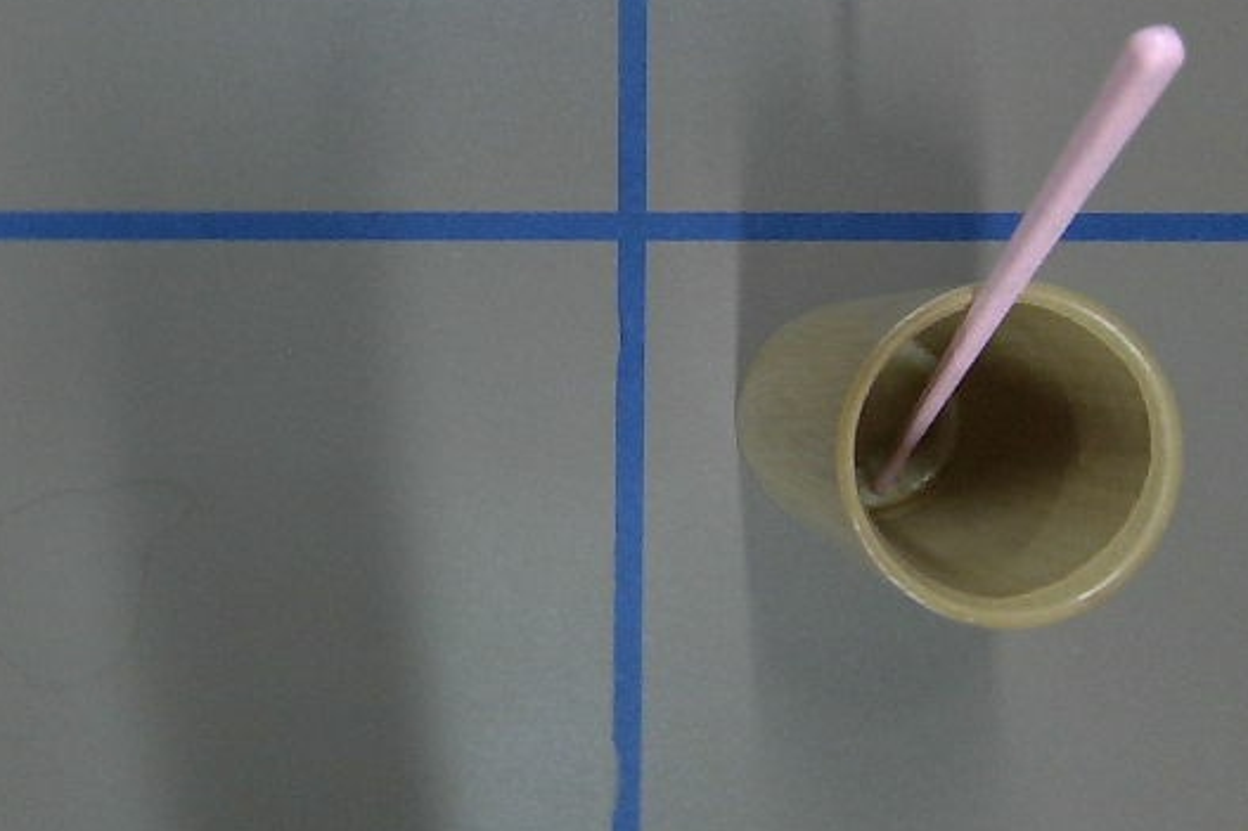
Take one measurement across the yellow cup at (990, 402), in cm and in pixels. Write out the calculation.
Real span: about 7.8 cm
Endpoints: (874, 564), (1068, 294)
Span in pixels = sqrt((1068 - 874)^2 + (564 - 294)^2) = 332 px
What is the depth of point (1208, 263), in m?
0.388
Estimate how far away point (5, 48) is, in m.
0.378
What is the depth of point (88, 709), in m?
0.380
